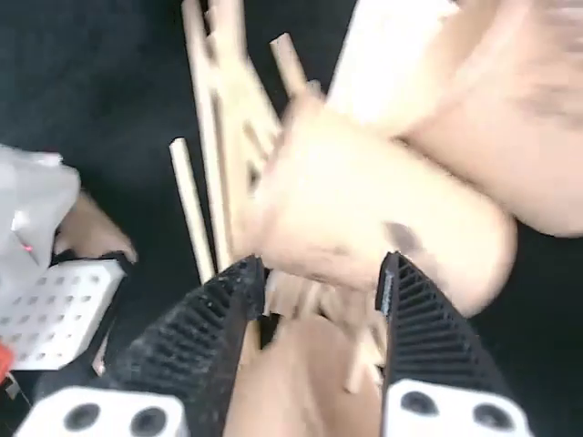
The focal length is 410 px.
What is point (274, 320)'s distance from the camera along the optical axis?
215 mm

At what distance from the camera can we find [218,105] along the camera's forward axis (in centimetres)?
20.4

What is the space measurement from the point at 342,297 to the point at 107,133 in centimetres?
14.4

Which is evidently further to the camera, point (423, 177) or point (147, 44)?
point (147, 44)

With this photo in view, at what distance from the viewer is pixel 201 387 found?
0.269 feet

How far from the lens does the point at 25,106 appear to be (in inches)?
8.00

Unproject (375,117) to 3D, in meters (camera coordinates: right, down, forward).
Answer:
(0.037, -0.051, 0.206)

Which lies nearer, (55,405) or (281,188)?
(55,405)

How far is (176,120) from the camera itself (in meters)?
0.206

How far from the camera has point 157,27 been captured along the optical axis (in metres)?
0.201

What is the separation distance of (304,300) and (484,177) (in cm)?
10.2

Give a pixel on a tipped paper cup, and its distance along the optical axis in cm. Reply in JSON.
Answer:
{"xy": [383, 205], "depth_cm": 13.2}

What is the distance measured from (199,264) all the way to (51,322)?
0.246 feet

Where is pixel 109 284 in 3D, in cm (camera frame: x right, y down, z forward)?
(-9.3, 3.2, 20.1)

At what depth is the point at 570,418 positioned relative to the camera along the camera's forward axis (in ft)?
0.731

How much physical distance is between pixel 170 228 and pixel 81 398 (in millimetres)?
140

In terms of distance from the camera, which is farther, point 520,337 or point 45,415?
point 520,337

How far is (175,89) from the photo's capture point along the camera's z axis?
205mm
